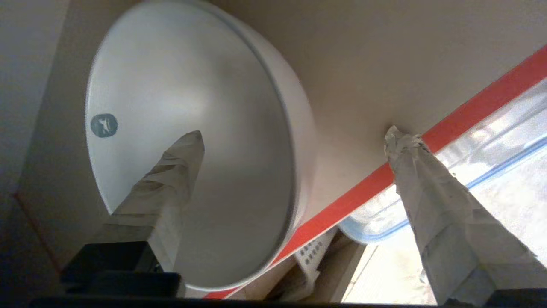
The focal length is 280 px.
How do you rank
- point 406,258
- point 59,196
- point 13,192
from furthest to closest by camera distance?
point 406,258, point 13,192, point 59,196

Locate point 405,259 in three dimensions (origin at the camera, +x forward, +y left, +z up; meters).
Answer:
(0.626, -0.299, -0.238)

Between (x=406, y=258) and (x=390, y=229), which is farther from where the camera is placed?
(x=406, y=258)

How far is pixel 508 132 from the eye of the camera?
25.9 cm

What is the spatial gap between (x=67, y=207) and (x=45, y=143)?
0.077 meters

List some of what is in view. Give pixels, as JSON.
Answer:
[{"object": "dish", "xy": [171, 86]}]

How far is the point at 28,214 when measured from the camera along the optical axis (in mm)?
369

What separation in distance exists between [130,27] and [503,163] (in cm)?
32.5

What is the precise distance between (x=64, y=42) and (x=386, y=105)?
290mm

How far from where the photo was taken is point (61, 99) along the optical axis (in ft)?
0.898

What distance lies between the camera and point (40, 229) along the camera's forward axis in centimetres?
35.6

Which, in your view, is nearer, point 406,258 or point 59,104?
point 59,104

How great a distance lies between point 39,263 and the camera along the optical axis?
0.373m

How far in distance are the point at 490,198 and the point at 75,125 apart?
2.222ft

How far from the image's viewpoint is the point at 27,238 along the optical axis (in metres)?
0.381

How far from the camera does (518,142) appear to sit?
0.254 metres

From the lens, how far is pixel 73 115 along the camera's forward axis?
269 millimetres

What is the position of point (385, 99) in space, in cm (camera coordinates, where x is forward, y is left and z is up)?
(12.8, -5.2, 2.7)
